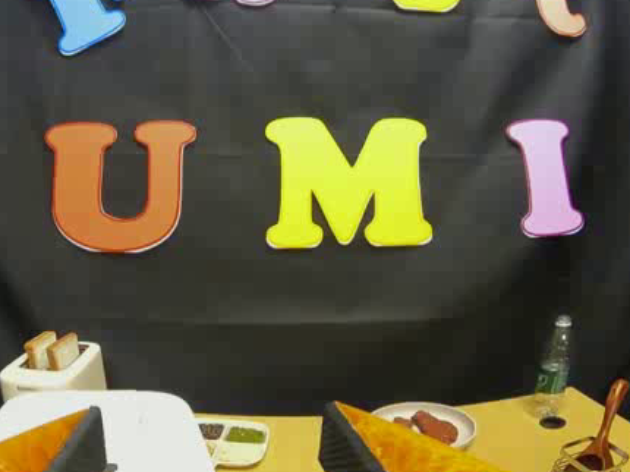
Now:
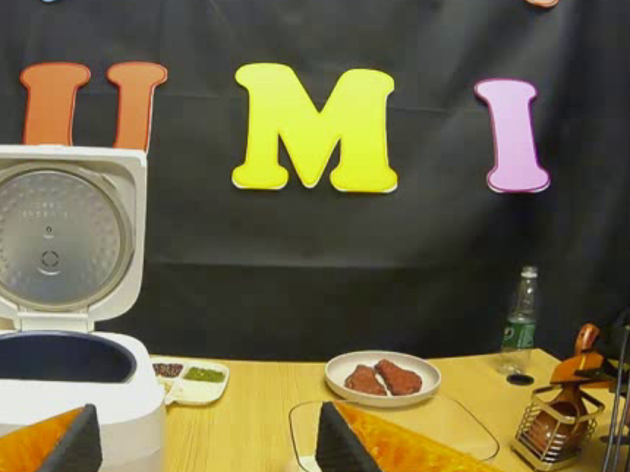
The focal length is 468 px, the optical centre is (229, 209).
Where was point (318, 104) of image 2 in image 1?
[351, 158]
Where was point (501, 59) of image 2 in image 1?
[532, 96]
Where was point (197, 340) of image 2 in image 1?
[238, 401]
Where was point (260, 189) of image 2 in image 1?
[295, 248]
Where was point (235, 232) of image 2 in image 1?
[271, 291]
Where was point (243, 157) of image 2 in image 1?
[277, 216]
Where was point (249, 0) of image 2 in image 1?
[275, 49]
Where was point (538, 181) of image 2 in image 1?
[572, 223]
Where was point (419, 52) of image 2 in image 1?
[450, 95]
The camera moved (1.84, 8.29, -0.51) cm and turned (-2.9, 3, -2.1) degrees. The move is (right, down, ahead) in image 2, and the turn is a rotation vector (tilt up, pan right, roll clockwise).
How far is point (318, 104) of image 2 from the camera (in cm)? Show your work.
In image 1: (351, 158)
Lens distortion: too large to triangulate
Depth ≈ 88.9 cm
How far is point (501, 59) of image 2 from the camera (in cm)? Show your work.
In image 1: (532, 96)
Lens distortion: too large to triangulate
Depth ≈ 84.0 cm
